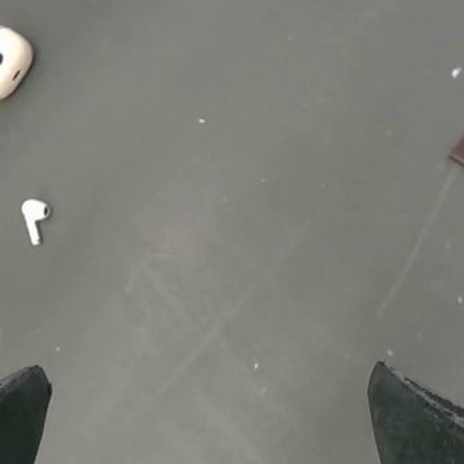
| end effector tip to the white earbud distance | 288 mm |
